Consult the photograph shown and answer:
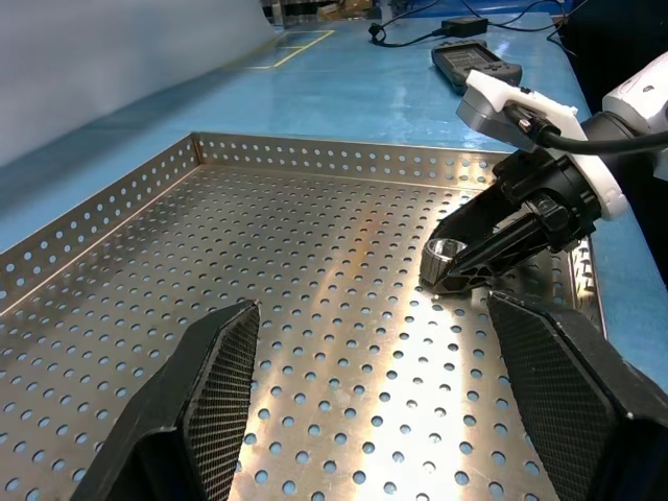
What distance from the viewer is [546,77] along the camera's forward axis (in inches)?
25.42

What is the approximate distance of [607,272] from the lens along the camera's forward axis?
0.28 m

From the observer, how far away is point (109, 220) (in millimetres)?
376

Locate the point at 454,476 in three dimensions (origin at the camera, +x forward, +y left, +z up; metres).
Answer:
(0.185, -0.055, -0.101)

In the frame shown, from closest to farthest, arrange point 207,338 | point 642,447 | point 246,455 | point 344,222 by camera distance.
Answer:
point 642,447, point 207,338, point 246,455, point 344,222

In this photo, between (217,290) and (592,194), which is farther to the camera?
(217,290)

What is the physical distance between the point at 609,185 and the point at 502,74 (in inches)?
15.60

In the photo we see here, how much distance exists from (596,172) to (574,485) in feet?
0.65

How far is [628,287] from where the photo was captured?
0.27 metres

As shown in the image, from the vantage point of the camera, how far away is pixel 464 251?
260 millimetres

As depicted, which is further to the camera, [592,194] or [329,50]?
[329,50]

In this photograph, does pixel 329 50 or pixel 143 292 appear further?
pixel 329 50

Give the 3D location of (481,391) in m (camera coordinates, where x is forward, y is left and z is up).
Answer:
(0.217, -0.079, -0.073)

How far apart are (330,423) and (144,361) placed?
126 mm

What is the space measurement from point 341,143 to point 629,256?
0.855 ft

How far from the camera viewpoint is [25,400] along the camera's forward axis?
0.785ft

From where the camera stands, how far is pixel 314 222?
1.184 ft

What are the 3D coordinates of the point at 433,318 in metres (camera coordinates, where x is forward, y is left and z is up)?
(0.259, -0.063, -0.041)

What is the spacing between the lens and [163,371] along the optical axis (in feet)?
0.23

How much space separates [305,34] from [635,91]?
3.305ft

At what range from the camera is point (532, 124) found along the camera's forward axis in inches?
7.94

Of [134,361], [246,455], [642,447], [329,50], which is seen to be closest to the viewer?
[642,447]

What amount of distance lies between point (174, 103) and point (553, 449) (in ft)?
2.46
